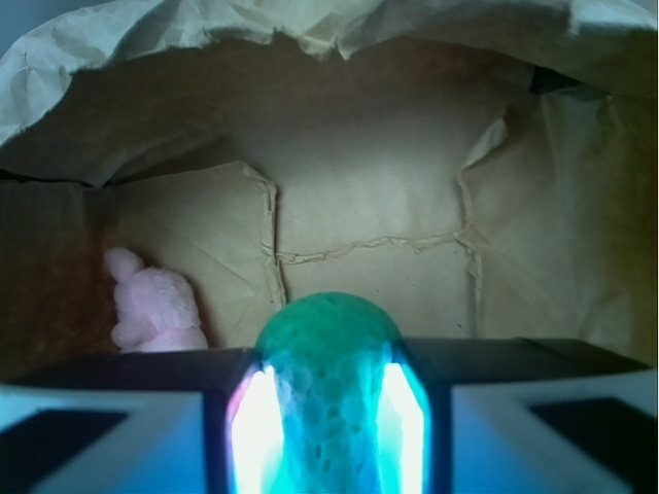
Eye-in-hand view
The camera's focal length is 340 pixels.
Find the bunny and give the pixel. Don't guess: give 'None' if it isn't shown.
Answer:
(155, 309)
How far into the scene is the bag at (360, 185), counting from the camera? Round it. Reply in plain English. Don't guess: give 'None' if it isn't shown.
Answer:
The estimated depth of the bag at (360, 185) from the camera is 0.18 m.
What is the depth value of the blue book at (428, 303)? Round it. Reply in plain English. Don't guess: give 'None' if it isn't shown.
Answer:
None
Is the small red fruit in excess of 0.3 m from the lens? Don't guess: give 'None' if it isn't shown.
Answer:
None
